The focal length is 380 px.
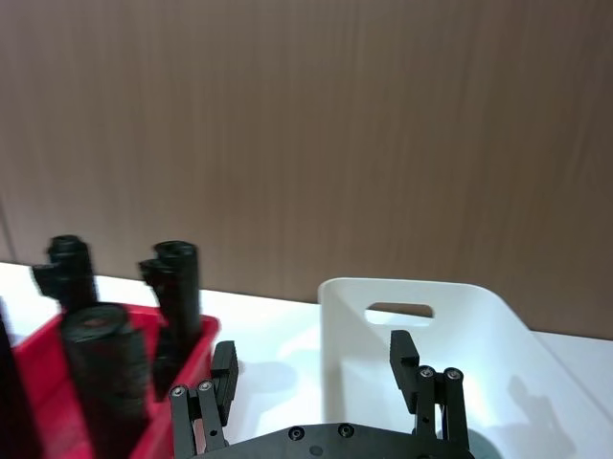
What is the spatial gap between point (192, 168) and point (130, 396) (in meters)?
0.34

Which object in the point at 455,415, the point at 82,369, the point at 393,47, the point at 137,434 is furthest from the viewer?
the point at 393,47

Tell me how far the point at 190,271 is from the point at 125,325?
105mm

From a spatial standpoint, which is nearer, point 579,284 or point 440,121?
point 440,121

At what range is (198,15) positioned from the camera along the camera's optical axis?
45.4 centimetres

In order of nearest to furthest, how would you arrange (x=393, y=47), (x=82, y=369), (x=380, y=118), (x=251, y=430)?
1. (x=82, y=369)
2. (x=251, y=430)
3. (x=393, y=47)
4. (x=380, y=118)

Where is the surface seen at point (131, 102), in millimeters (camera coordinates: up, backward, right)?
(173, -509, -236)

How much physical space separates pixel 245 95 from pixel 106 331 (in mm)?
340

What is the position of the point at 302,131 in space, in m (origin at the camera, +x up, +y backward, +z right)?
(0.127, -0.486, -0.004)

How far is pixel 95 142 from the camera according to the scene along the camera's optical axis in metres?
0.54

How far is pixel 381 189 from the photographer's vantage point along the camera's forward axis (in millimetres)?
497

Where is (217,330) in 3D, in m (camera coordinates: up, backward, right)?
(-0.107, -0.402, -0.093)

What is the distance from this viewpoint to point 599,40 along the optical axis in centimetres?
39.5

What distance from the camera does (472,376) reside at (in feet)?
1.39

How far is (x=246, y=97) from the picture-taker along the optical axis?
481 millimetres

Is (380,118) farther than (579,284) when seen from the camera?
No

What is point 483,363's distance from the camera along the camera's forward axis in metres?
0.41

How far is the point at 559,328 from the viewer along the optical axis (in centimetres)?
53.1

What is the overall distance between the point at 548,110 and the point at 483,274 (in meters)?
0.22

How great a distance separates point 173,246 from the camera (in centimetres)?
36.6

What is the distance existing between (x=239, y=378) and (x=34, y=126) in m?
0.47

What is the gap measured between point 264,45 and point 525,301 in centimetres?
48.8

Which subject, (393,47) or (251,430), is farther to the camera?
(393,47)
